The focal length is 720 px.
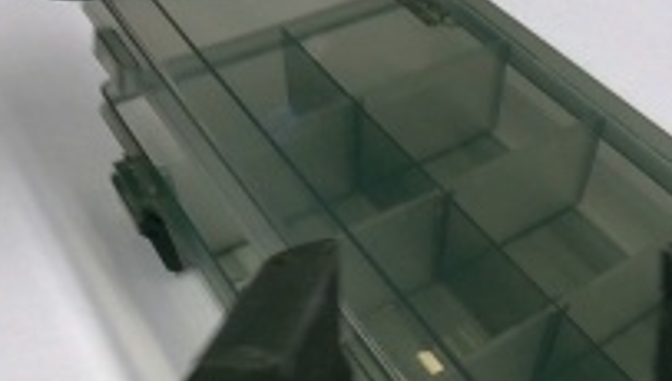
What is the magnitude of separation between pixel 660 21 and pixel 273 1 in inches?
7.90

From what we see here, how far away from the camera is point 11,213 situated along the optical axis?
10.32 inches

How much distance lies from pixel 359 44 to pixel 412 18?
0.024 m

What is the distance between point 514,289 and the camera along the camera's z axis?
0.614 feet

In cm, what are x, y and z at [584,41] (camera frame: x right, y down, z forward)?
(11.6, -6.9, 32.7)

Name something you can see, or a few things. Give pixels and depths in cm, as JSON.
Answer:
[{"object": "box", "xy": [511, 339], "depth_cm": 16.7}]

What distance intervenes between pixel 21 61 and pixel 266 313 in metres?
0.279

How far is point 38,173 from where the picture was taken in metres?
0.275

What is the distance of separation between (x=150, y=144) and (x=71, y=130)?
8.2 centimetres

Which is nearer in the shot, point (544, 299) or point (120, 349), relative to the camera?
point (544, 299)

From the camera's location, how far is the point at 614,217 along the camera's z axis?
0.239 meters

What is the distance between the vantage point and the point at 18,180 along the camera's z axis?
0.273m

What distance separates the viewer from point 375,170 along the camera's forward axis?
238 mm

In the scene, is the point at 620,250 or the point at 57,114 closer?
the point at 620,250

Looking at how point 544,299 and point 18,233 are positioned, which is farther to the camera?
point 18,233

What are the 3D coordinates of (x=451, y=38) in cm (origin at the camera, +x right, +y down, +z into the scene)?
(4.4, -5.7, 27.1)

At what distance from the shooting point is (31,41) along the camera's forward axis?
33.5cm

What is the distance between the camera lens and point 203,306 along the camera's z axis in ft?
0.751
